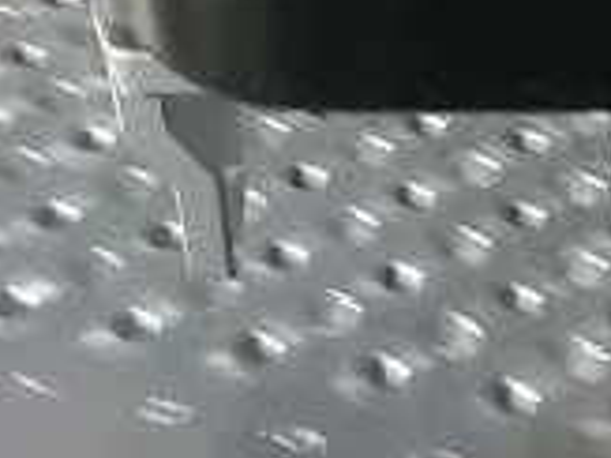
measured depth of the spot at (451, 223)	20.1cm
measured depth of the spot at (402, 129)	21.7cm
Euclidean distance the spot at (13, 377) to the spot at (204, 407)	2.9cm
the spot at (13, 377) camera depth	17.4cm
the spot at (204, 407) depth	17.2cm
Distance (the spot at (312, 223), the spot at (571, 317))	4.7cm
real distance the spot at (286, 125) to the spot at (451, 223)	3.8cm
